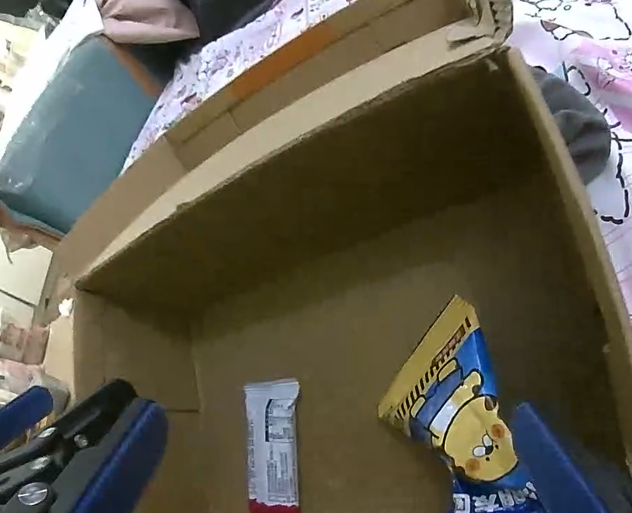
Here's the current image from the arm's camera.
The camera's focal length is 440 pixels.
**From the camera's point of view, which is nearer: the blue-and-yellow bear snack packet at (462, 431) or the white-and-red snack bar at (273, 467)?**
The blue-and-yellow bear snack packet.

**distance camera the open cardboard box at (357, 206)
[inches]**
8.5 in.

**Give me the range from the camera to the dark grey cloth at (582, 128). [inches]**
7.9 in.

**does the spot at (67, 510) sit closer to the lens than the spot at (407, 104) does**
Yes.

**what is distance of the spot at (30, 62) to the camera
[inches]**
34.5 in.

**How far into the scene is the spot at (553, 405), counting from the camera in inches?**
6.7 in.

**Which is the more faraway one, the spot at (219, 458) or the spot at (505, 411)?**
The spot at (219, 458).

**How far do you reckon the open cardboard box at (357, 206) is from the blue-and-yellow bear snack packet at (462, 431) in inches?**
4.7 in.

